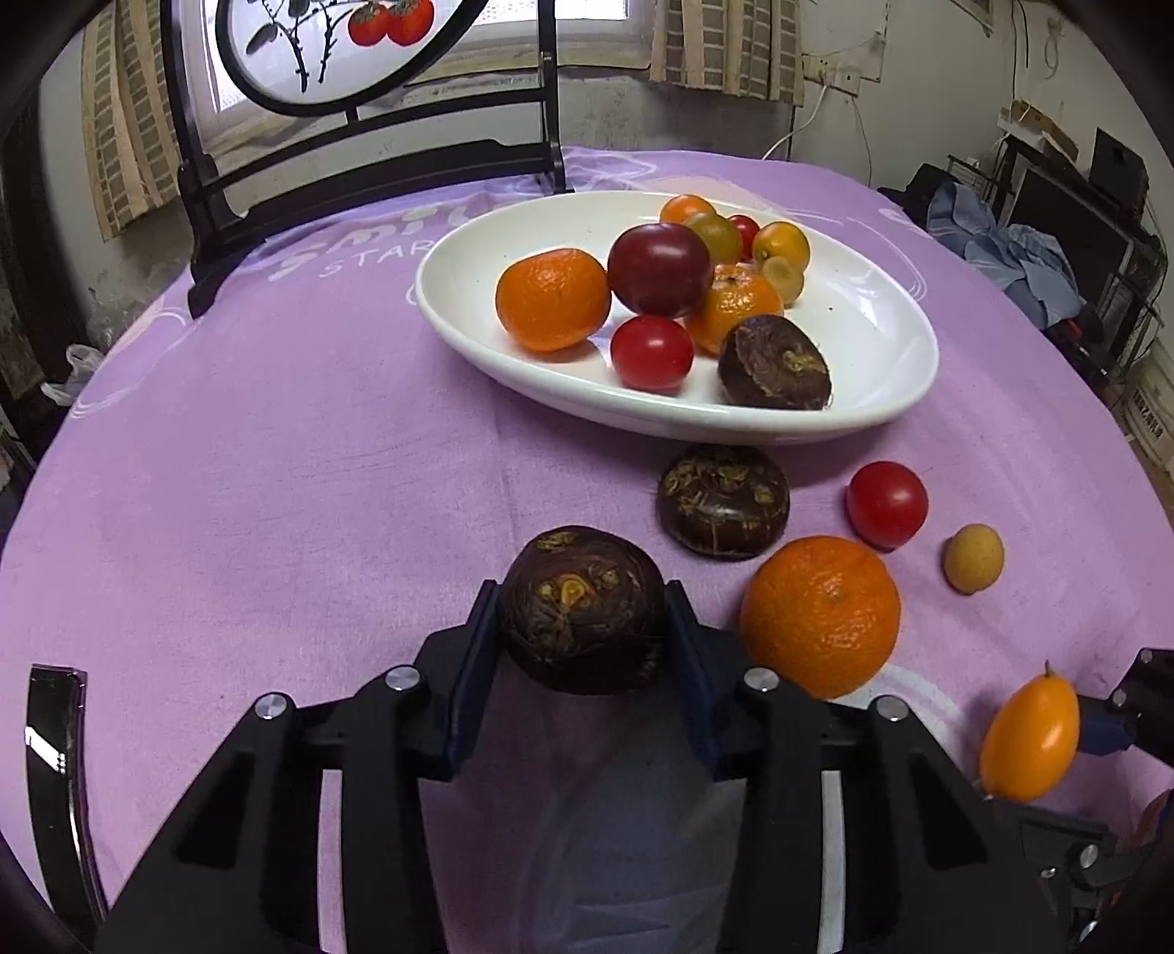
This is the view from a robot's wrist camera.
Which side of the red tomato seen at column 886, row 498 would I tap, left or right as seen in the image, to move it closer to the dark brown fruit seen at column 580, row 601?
right

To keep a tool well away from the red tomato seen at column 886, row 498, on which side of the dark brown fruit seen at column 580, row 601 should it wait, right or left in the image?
left

